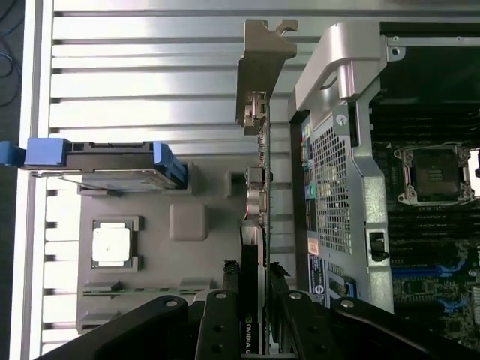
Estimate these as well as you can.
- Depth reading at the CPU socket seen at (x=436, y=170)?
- 36.6 cm
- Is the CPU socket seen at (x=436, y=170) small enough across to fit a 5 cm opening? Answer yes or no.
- no
